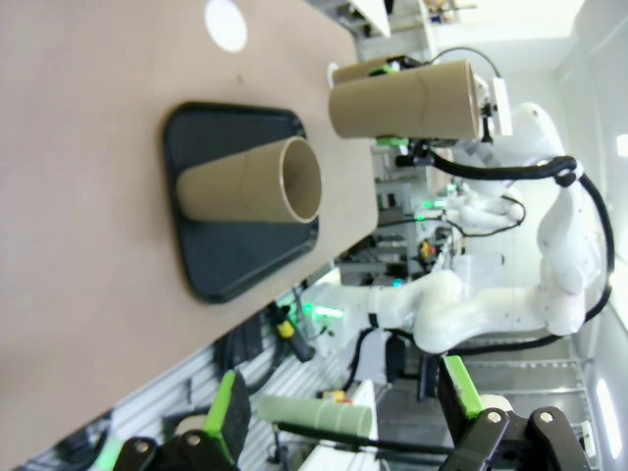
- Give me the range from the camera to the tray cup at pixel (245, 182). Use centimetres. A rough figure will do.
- 34 centimetres
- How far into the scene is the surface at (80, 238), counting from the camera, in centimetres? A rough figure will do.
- 29 centimetres
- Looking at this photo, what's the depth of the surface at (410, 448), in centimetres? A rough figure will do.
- 57 centimetres
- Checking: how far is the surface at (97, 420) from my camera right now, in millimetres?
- 402 millimetres
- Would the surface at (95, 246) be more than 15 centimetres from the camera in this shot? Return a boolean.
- true
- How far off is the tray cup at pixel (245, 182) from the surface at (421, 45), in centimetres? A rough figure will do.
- 400 centimetres
